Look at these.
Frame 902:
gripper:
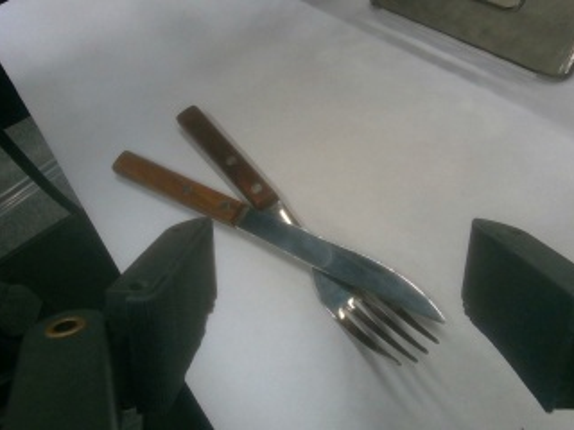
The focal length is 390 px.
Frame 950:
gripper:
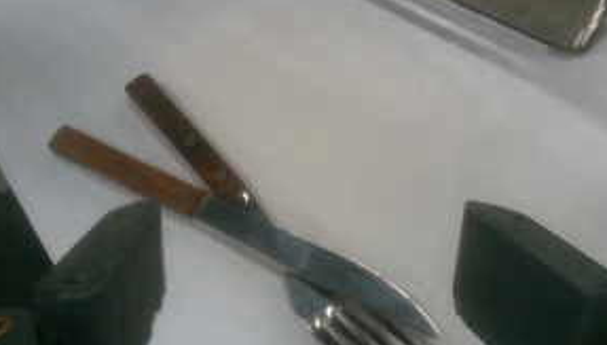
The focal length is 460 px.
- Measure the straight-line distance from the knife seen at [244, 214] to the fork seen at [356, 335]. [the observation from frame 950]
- roughly 6.6cm
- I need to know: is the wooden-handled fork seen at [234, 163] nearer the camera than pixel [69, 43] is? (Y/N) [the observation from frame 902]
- Y
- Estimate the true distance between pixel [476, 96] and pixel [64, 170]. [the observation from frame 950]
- roughly 20.7cm
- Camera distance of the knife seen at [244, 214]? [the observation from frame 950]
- roughly 19.3cm
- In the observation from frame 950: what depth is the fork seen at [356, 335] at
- roughly 16.6cm
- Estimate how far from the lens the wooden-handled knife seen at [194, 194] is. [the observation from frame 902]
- roughly 21.5cm
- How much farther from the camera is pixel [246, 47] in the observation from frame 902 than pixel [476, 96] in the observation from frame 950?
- 6.5cm
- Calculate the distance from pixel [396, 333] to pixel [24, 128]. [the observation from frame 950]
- roughly 22.4cm
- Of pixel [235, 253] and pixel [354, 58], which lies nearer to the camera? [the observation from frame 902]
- pixel [235, 253]
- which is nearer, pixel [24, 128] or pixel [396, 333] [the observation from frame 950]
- pixel [396, 333]
